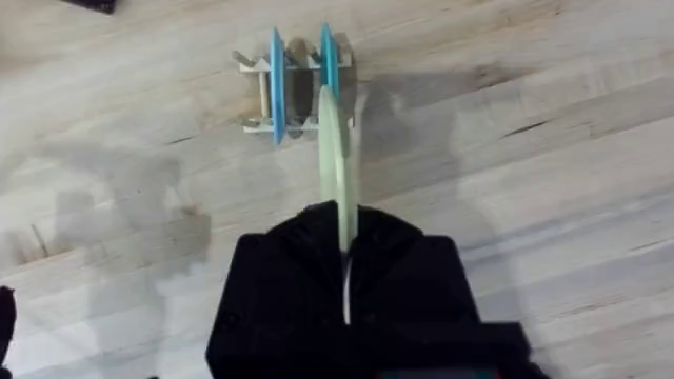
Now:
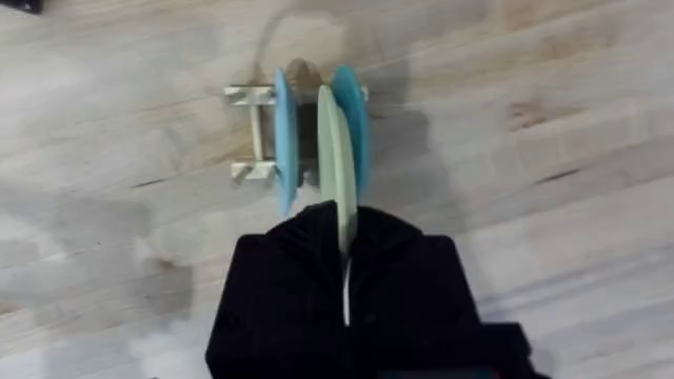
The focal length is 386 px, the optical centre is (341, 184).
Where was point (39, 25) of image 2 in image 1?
[111, 22]
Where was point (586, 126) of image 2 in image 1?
[546, 83]
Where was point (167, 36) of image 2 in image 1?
[199, 24]
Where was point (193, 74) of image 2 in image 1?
[217, 52]
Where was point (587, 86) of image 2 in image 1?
[542, 49]
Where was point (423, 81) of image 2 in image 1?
[399, 50]
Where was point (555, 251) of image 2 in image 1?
[533, 199]
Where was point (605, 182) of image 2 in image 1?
[571, 133]
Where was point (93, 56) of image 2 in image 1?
[145, 42]
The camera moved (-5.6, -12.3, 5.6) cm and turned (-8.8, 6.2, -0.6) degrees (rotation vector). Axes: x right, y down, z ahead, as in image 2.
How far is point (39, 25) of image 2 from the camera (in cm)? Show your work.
In image 1: (111, 22)
Lens distortion: small
Without the rotation = (111, 22) rotated by (8.8, -6.2, 0.6) degrees = (29, -73)
Disparity in y = -73 - 25 = -98 px
Pixels from centre = -73 - 184 = -257 px
Depth = (focal length * move down - pixels from centre * move ahead) / disparity = (386 * (-12.3) - (-257) * 5.6) / (-98) = (-4747.8 - (-1439.2)) / (-98) = -3308.6 / (-98) = 33.8 cm
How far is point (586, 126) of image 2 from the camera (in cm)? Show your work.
In image 1: (546, 83)
Lens distortion: small
Without the rotation = (546, 83) rotated by (8.8, -6.2, 0.6) degrees = (505, 25)
Disparity in y = 25 - 126 = -101 px
Pixels from centre = 25 - 184 = -159 px
Depth = (focal length * move down - pixels from centre * move ahead) / disparity = (386 * (-12.3) - (-159) * 5.6) / (-101) = (-4747.8 - (-890.4)) / (-101) = -3857.4 / (-101) = 38.2 cm
